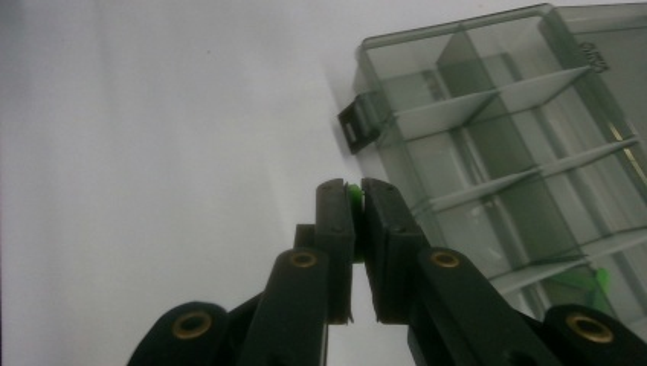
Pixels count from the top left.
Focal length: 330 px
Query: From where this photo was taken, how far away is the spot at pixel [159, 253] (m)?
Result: Looks like 0.179 m.
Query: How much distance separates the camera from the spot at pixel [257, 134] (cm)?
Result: Looks like 20.6 cm.
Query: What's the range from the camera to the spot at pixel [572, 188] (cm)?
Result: The spot at pixel [572, 188] sits about 21.1 cm away.
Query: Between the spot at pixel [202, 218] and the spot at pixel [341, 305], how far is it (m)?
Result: About 0.133 m apart.
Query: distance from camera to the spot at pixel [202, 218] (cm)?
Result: I'd say 18.7 cm.
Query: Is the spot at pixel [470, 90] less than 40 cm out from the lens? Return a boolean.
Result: true
